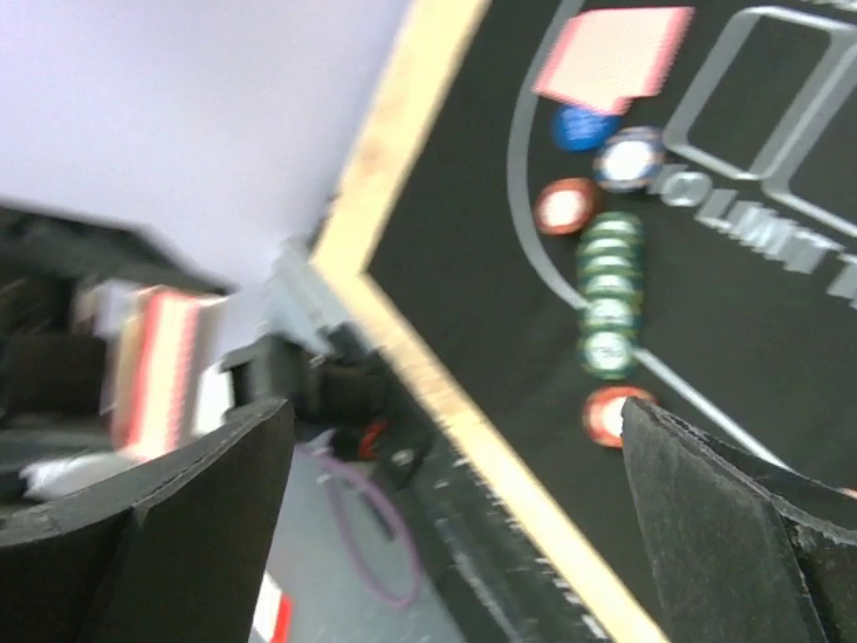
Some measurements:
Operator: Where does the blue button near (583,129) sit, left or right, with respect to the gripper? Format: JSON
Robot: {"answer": "right"}
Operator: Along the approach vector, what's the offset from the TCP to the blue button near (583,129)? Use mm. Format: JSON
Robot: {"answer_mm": 338}
